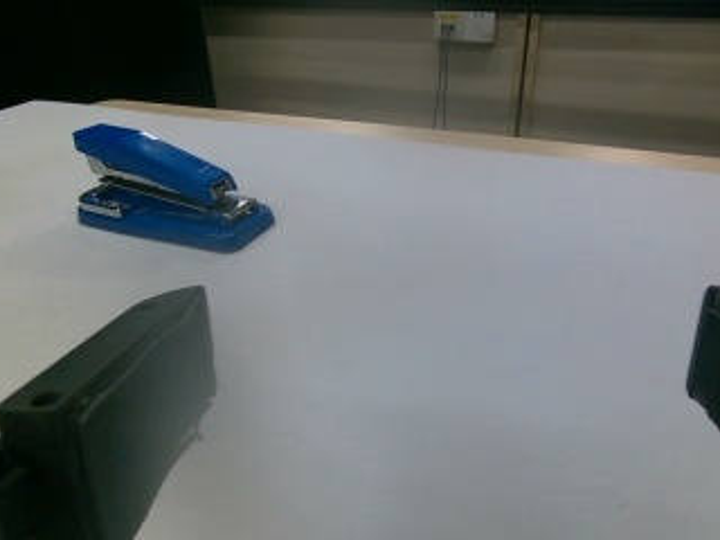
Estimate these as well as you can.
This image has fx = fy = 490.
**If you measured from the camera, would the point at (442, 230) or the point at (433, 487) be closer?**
It's the point at (433, 487).

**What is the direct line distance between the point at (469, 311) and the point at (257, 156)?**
I get 0.270 metres.

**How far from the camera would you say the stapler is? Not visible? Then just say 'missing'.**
Close to 0.317 metres.

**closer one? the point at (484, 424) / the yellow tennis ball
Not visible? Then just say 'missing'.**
missing

